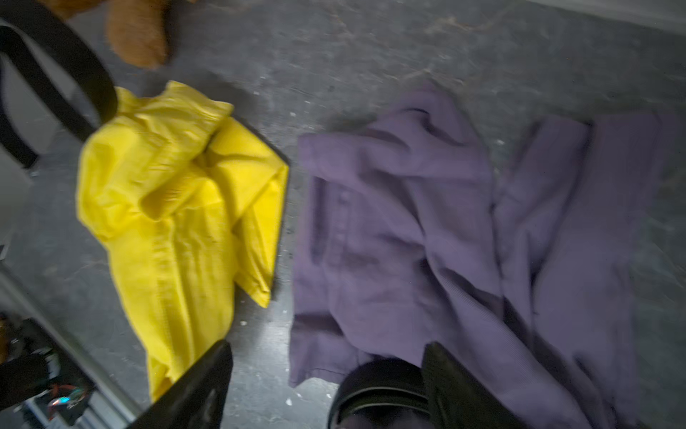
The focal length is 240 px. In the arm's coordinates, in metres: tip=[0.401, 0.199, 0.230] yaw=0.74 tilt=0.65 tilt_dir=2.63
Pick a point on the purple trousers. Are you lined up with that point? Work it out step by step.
Purple trousers: at (408, 222)
Going straight down, the gripper lands at: (368, 289)
Error right in the image ≈ 0.044 m
Error up in the image ≈ 0.068 m
Image right, in the arm's axes = (cos(yaw), sin(yaw)) = (cos(0.74), sin(0.74)) = (0.738, 0.674)
Image up, in the arm's axes = (-sin(yaw), cos(yaw)) = (-0.674, 0.738)
Move = error right × image right + error up × image up = 0.044 × (0.738, 0.674) + 0.068 × (-0.674, 0.738) = (-0.013, 0.080) m
Target = tip + move = (0.401, 0.199) + (-0.013, 0.080) = (0.388, 0.279) m
Distance to move = √((-0.013)² + 0.080²) = 0.081 m
Lined up (within 0.02 m)? 0.081 ≥ 0.02, so no
